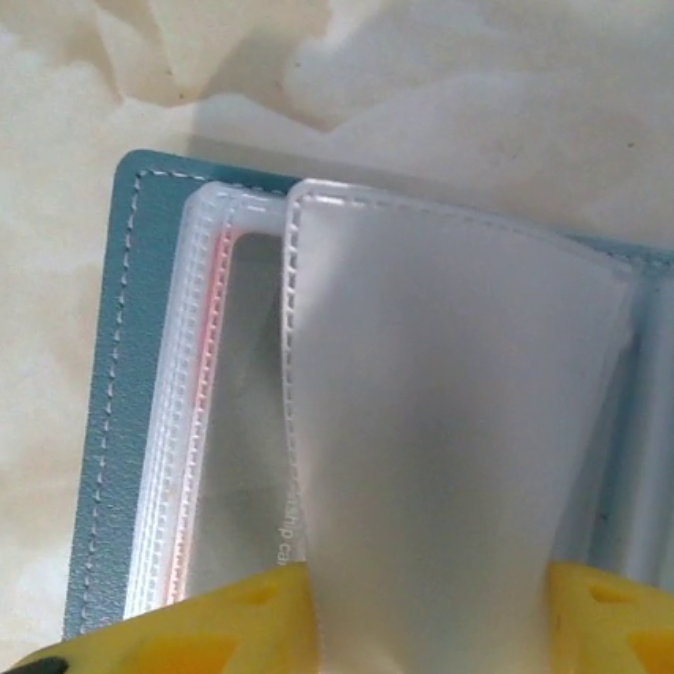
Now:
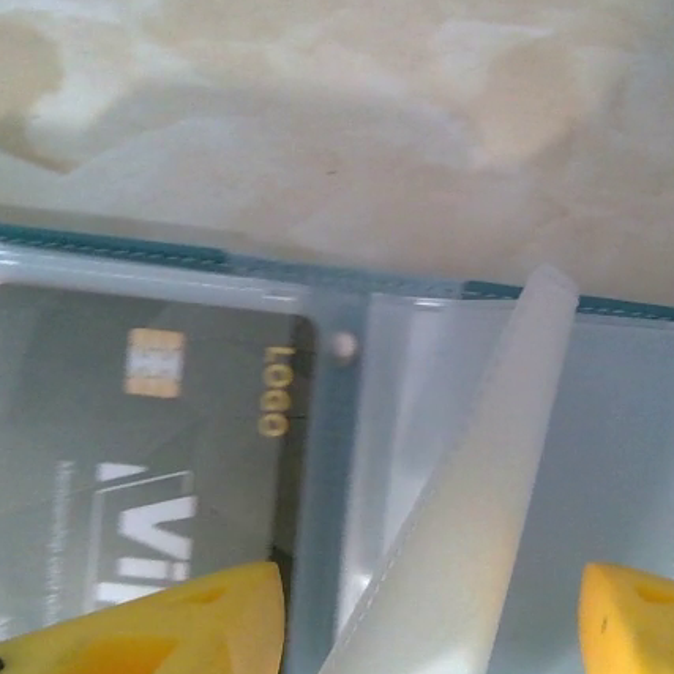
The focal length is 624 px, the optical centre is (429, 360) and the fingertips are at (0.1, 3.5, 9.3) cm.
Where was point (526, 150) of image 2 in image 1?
out of view
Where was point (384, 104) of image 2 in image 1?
out of view
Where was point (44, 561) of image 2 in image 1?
[276, 546]
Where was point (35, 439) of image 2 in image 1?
[275, 409]
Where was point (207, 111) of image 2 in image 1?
[491, 64]
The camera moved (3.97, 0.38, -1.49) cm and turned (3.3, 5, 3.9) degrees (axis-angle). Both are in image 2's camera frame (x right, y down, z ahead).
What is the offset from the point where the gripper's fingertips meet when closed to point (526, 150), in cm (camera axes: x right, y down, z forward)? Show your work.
Match in image 1: out of view, so can't triangulate
Depth by eye: about 11.9 cm
Right of the camera = (x - centre x) * depth / focal length = (526 - 429) * 11.9 / 624 = 1.8 cm
Down from the camera = (y - centre y) * depth / focal length = (150 - 360) * 11.9 / 624 = -4.0 cm
Offset = (right, down, depth) - fingertips = (1.8, -4.0, 11.9) - (0.1, 3.5, 9.3) = (1.7, -7.5, 2.6) cm
Between the fingers? no
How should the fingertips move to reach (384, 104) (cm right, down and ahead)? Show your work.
Match in image 1: out of view, so can't triangulate
Depth by eye: about 11.8 cm
Right of the camera = (x - centre x) * depth / focal length = (384 - 429) * 11.8 / 624 = -0.9 cm
Down from the camera = (y - centre y) * depth / focal length = (104 - 360) * 11.8 / 624 = -4.8 cm
Offset = (right, down, depth) - fingertips = (-0.9, -4.8, 11.8) - (0.1, 3.5, 9.3) = (-1.0, -8.3, 2.5) cm
Between the fingers? no
